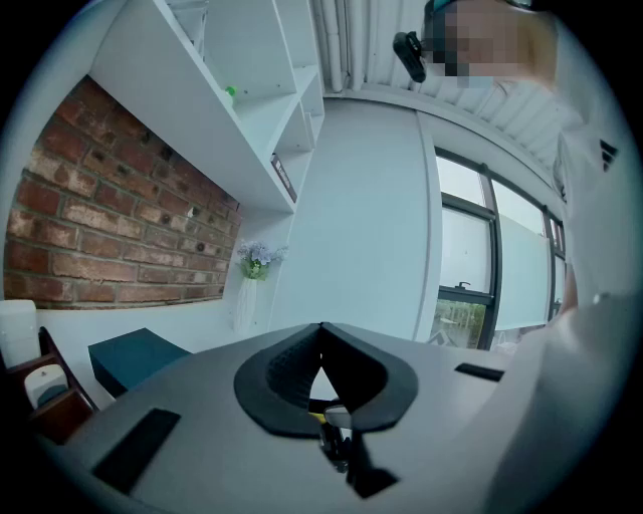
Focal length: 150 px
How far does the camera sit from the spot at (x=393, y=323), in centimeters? about 76.9 cm
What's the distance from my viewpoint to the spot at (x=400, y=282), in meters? about 0.807 m
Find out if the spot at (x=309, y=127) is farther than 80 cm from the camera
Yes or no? no
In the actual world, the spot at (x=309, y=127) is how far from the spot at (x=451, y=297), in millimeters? about 1549 mm
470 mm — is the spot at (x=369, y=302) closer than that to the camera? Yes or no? no
